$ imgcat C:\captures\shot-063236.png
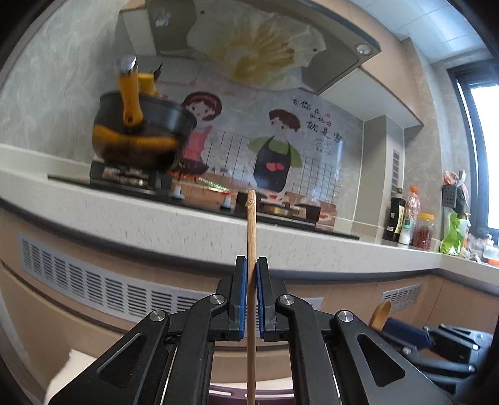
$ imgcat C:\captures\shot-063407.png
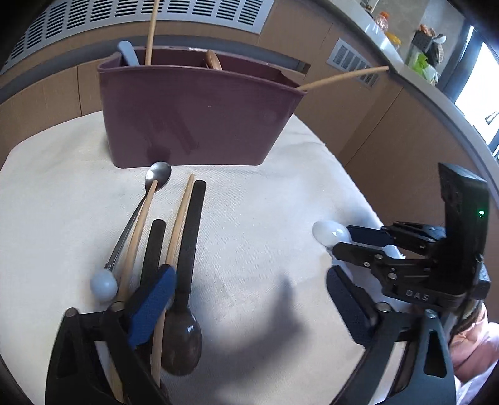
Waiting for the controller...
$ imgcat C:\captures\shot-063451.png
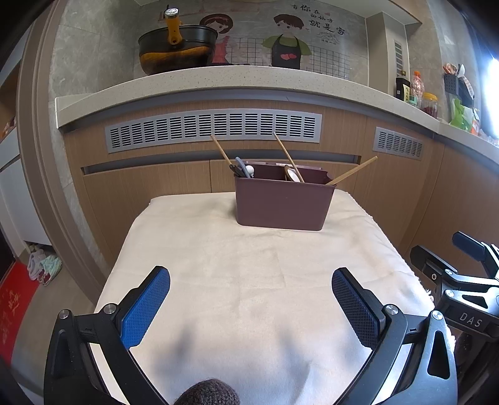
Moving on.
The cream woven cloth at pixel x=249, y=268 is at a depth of 292 mm.
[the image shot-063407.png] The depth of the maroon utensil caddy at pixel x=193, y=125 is 149 mm.
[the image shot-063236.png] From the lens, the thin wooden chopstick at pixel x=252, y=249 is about 127 mm away.
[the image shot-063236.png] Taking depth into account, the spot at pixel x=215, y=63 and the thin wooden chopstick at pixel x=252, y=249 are 922 mm apart.
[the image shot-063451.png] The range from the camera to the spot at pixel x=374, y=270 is 267 mm.
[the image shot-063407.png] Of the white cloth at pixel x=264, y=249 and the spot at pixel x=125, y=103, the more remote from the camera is the white cloth at pixel x=264, y=249.
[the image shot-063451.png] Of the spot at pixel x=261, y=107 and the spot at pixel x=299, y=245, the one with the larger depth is the spot at pixel x=261, y=107.
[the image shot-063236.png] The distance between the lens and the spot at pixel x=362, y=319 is 331 mm.
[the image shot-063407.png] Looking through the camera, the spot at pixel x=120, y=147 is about 140 mm away.
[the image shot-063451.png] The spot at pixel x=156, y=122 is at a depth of 406 mm.
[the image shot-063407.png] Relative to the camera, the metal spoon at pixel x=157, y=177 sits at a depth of 164 mm.
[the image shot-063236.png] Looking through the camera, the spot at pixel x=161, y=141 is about 387 mm away.
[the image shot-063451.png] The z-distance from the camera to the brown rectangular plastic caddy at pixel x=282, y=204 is 349 mm.
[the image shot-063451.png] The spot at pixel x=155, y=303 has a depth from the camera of 90 mm.
